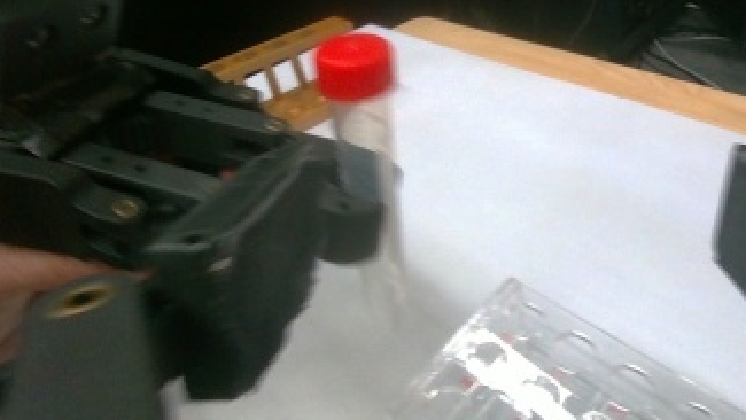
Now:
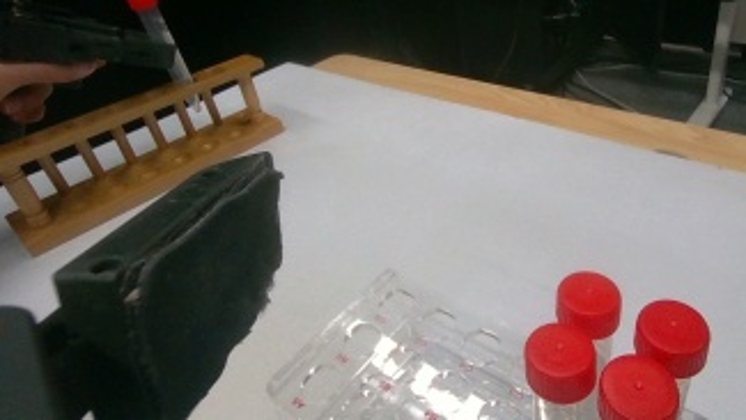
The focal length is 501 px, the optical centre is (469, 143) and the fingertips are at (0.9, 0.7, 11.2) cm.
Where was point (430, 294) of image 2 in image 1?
[560, 313]
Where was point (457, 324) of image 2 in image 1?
[596, 352]
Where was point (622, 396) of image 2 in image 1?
out of view
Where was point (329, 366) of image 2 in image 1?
[454, 388]
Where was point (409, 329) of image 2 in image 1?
[541, 352]
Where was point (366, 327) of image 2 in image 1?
[491, 345]
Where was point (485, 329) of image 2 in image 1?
[627, 361]
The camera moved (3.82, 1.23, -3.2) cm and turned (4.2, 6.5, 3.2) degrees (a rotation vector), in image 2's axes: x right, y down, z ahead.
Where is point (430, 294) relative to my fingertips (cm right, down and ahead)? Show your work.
Same point in image 1: (560, 313)
Lens distortion: small
With the camera's turn undone = (560, 313) rotated by (-4.2, -6.5, -3.2) degrees = (514, 348)
Parallax in x = 514 - 430 = 84 px
Pixels from centre = 514 - 469 = 45 px
Depth = (focal length · move right - pixels from centre · move ahead) / parallax = (501 · 3.82 - 45 · (-3.2)) / 84 = (1913.82 - (-144)) / 84 = 2057.82 / 84 = 24.5 cm
Right of the camera = (x - centre x) · depth / focal length = (430 - 469) · 24.5 / 501 = -1.9 cm
Down from the camera = (y - centre y) · depth / focal length = (294 - 143) · 24.5 / 501 = 7.4 cm
Offset = (right, down, depth) - fingertips = (-1.9, 7.4, 24.5) - (0.9, 0.7, 11.2) = (-2.8, 6.7, 13.3) cm
Would the fingertips close on that exact spot? no
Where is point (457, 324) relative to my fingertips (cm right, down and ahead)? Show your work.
Same point in image 1: (596, 352)
Lens distortion: small
With the camera's turn undone = (596, 352) rotated by (-4.2, -6.5, -3.2) degrees = (553, 385)
Parallax in x = 553 - 457 = 96 px
Pixels from centre = 553 - 469 = 84 px
Depth = (focal length · move right - pixels from centre · move ahead) / parallax = (501 · 3.82 - 84 · (-3.2)) / 96 = (1913.82 - (-268.8)) / 96 = 2182.62 / 96 = 22.7 cm
Right of the camera = (x - centre x) · depth / focal length = (457 - 469) · 22.7 / 501 = -0.5 cm
Down from the camera = (y - centre y) · depth / focal length = (324 - 143) · 22.7 / 501 = 8.2 cm
Offset = (right, down, depth) - fingertips = (-0.5, 8.2, 22.7) - (0.9, 0.7, 11.2) = (-1.4, 7.5, 11.5) cm
Would the fingertips close on that exact spot? no
